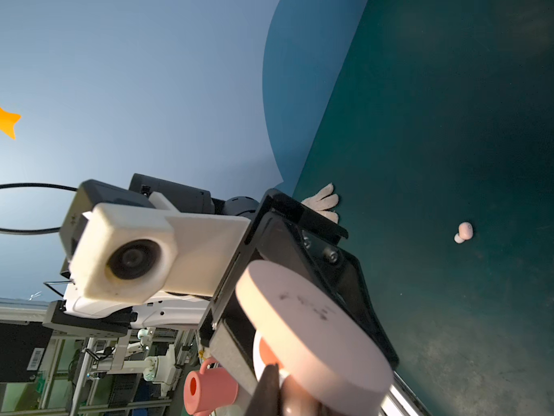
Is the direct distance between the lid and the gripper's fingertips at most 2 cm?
No

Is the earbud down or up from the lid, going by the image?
down

